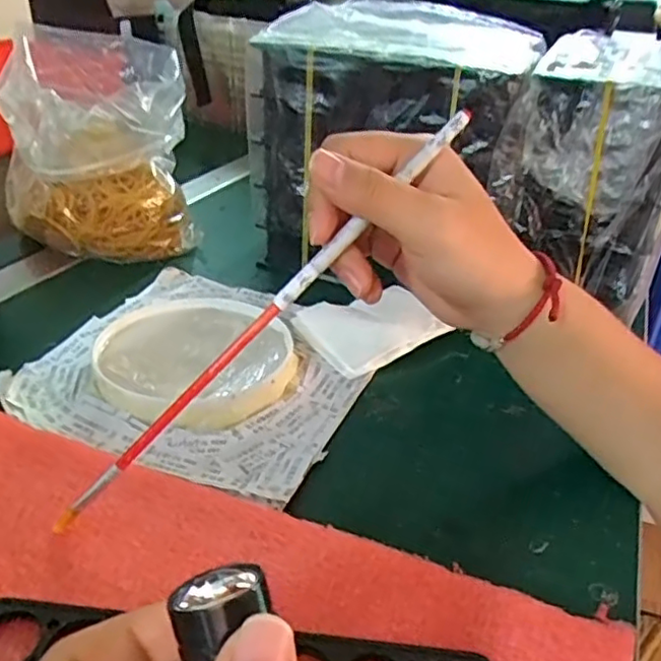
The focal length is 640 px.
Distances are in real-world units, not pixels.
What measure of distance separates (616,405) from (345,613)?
6.41 inches

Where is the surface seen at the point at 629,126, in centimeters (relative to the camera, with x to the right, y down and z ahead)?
(18.4, -12.5, 39.1)

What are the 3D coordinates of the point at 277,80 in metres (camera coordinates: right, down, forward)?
(-0.036, -0.175, 0.459)

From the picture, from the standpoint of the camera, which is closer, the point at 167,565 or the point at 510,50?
the point at 167,565

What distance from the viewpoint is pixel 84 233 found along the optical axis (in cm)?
51.4

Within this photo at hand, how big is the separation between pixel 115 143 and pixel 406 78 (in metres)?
0.216

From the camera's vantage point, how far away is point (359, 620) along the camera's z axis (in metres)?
0.251

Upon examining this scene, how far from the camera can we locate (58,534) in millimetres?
280

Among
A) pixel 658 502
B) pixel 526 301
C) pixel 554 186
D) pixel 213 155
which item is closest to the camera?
pixel 526 301

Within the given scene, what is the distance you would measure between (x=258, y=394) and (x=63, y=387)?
0.385 ft

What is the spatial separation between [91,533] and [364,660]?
0.133m

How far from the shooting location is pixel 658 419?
12.07 inches

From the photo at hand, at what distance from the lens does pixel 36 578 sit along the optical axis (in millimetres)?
263

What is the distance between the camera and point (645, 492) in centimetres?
31.7

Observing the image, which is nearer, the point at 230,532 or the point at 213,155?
the point at 230,532

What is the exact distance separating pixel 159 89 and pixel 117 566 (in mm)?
395

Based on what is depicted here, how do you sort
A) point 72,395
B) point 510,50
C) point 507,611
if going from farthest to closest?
point 510,50 > point 72,395 > point 507,611

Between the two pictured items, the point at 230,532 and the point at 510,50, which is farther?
the point at 510,50

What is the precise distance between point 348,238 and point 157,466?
0.157m

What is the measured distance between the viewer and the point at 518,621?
251mm

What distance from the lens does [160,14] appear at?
897 mm

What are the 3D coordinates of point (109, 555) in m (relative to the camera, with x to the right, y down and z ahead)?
(-0.095, 0.097, 0.274)

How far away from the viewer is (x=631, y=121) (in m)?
0.389
